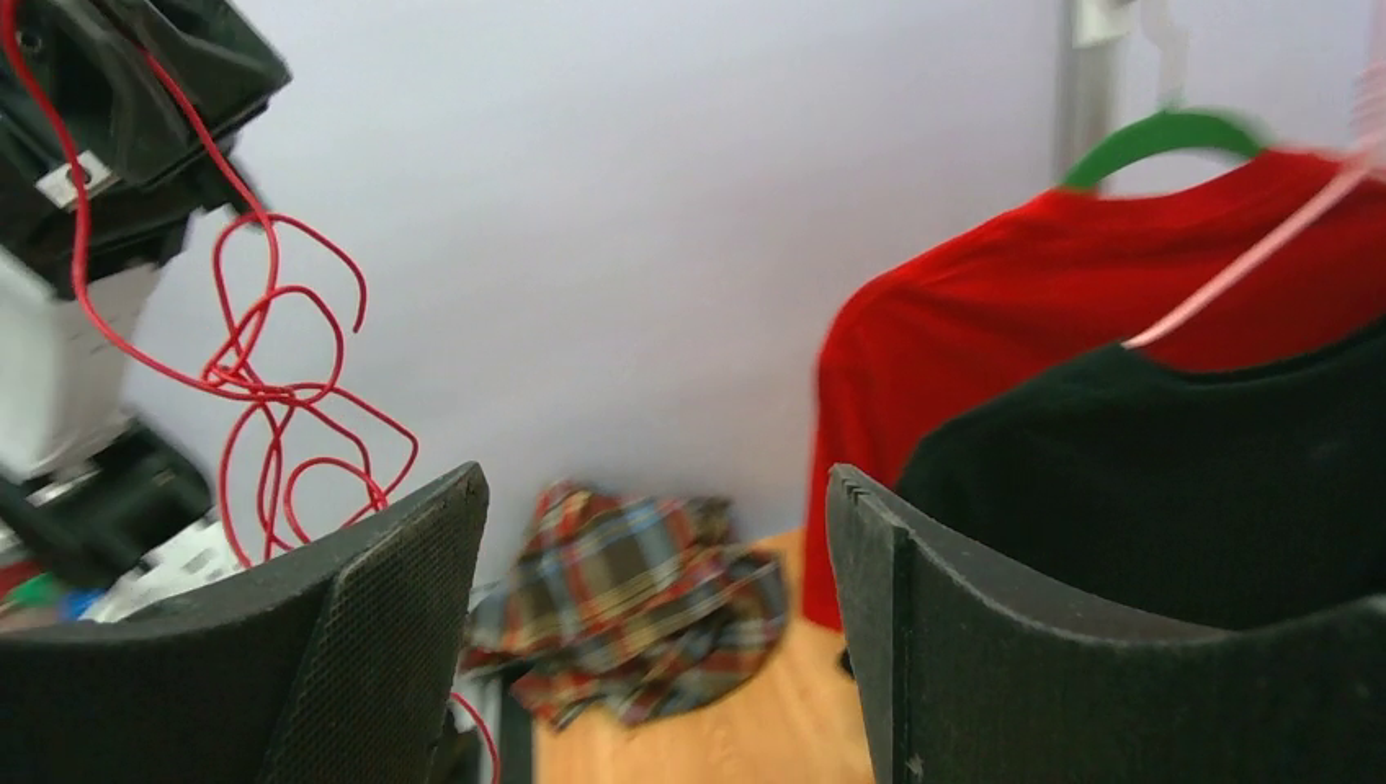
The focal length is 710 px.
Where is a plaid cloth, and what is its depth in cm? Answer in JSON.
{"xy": [638, 608], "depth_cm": 66.0}
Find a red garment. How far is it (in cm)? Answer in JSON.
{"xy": [1081, 265], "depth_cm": 42.9}
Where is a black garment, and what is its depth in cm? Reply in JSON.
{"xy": [1175, 489], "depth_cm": 36.3}
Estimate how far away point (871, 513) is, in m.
0.115
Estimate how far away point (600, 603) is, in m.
0.670
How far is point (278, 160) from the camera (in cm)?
62.8
